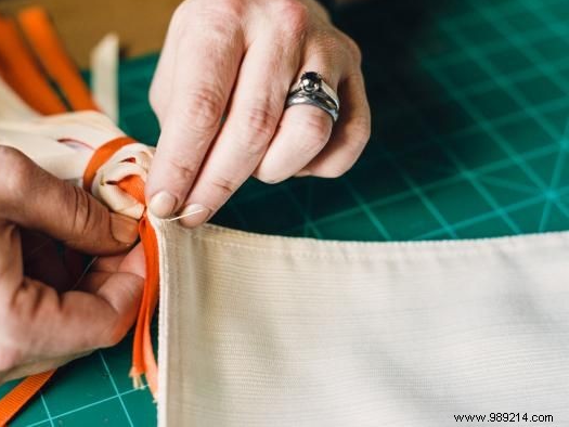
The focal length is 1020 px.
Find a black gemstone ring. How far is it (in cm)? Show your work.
Pixel: (314, 94)
Endpoints: (296, 86), (338, 106)
Size in the image = sqrt((338 - 296)^2 + (106 - 86)^2) = 47 px
Real size ≈ 1.9 cm
Distance from the camera = focal length * real size / size in the image = 1020 * 1.9 / 47 = 41.2 cm
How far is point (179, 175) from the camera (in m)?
0.399
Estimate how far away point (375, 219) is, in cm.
49.4
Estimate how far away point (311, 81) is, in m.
0.413
